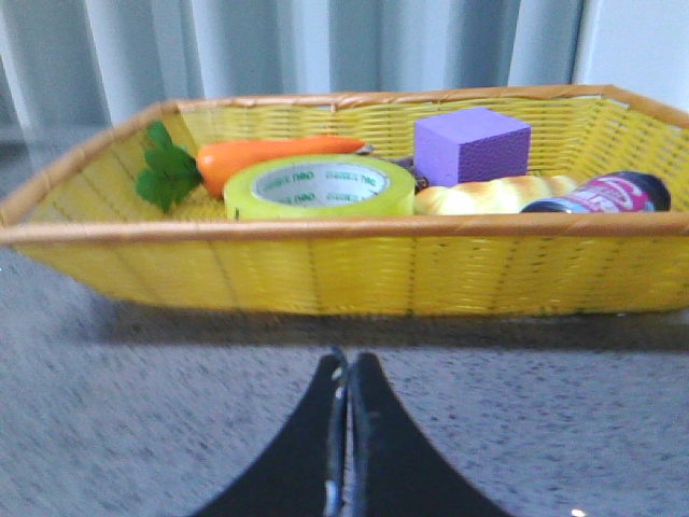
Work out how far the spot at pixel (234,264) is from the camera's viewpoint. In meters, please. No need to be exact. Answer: 0.24m.
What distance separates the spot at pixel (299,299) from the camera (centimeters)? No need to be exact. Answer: 26cm.
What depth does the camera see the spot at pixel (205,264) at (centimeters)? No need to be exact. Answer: 24cm.
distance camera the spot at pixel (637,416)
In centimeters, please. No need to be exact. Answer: 22cm.
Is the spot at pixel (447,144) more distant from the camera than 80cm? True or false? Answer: False.
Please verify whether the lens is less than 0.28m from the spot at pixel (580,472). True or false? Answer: True.
